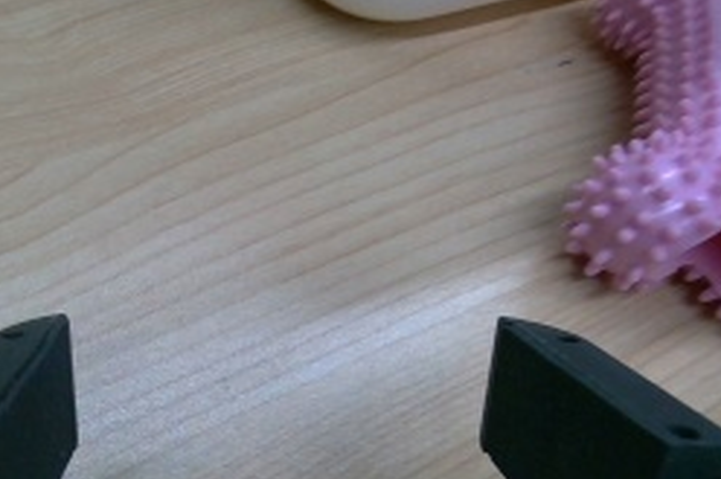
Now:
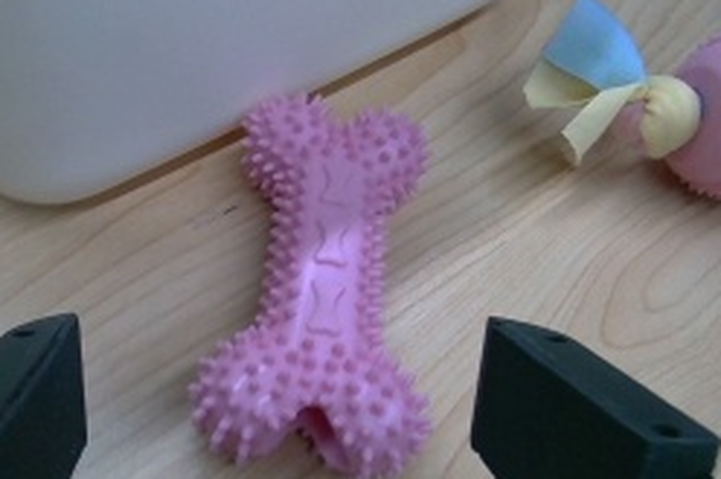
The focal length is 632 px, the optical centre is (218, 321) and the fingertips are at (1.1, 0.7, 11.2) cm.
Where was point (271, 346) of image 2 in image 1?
[692, 151]
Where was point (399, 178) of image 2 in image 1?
out of view
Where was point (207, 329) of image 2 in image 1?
[552, 165]
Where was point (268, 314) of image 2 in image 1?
[679, 124]
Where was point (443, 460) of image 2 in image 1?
out of view
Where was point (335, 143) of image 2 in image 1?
out of view
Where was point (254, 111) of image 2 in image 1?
out of view
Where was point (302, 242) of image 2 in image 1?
[712, 59]
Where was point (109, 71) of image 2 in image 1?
out of view
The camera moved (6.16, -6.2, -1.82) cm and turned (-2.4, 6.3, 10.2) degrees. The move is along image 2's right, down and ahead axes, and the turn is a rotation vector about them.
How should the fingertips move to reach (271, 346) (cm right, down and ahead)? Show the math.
Match in image 1: (692, 151)
Lens distortion: small
With the camera's turn undone = (692, 151) rotated by (2.4, -6.3, -10.2) degrees = (561, 64)
Disparity in x = 561 - 271 = 290 px
Pixels from centre = 561 - 218 = 343 px
Depth = (focal length · move right - pixels from centre · move ahead) / disparity = (632 · 6.16 - 343 · (-1.82)) / 290 = (3893.12 - (-624.26)) / 290 = 4517.38 / 290 = 15.6 cm
Right of the camera = (x - centre x) · depth / focal length = (271 - 218) · 15.6 / 632 = 1.3 cm
Down from the camera = (y - centre y) · depth / focal length = (346 - 321) · 15.6 / 632 = 0.6 cm
Offset = (right, down, depth) - fingertips = (1.3, 0.6, 15.6) - (1.1, 0.7, 11.2) = (0.2, -0.1, 4.4) cm
Between the fingers? no
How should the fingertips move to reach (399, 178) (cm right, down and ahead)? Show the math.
Match in image 1: out of view, so can't triangulate
Depth by eye ≈ 18.8 cm
Right of the camera = (x - centre x) · depth / focal length = (399 - 218) · 18.8 / 632 = 5.4 cm
Down from the camera = (y - centre y) · depth / focal length = (178 - 321) · 18.8 / 632 = -4.3 cm
Offset = (right, down, depth) - fingertips = (5.4, -4.3, 18.8) - (1.1, 0.7, 11.2) = (4.3, -5.0, 7.6) cm
Between the fingers? no
